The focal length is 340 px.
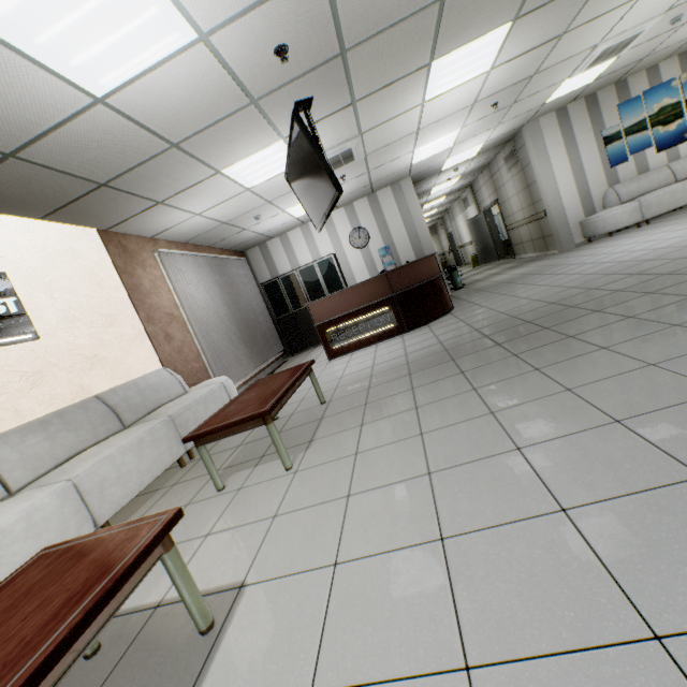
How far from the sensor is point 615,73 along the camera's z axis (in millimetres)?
7320

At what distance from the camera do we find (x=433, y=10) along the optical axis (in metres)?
3.27

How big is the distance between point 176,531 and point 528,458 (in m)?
2.38

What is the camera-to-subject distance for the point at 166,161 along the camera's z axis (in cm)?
399

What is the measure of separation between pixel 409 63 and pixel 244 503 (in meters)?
4.88

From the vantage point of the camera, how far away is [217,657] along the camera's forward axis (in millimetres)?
1345

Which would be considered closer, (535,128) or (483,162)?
(535,128)

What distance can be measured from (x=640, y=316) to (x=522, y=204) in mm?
8682

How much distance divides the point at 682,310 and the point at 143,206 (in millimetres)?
6137

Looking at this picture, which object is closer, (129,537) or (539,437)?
(129,537)

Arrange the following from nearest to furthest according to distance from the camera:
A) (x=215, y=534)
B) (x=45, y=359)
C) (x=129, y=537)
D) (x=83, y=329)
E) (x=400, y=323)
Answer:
(x=129, y=537) → (x=215, y=534) → (x=45, y=359) → (x=83, y=329) → (x=400, y=323)

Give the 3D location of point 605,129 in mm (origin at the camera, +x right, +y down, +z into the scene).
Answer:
(6274, -5119, 8211)

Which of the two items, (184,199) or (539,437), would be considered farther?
(184,199)

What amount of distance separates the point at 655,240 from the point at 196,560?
776cm

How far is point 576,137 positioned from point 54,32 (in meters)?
10.2

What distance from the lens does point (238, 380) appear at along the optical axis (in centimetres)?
696

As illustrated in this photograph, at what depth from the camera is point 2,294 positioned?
135 inches

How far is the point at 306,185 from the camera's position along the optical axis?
412 cm

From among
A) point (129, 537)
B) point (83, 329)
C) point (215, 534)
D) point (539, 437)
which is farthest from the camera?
point (83, 329)

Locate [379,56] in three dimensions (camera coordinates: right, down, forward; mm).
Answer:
(380, -3037, 3633)

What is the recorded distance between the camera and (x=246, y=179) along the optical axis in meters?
5.30

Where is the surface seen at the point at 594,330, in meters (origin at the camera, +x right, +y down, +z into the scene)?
(2.24, -0.12, 3.06)

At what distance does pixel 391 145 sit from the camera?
6.28 m
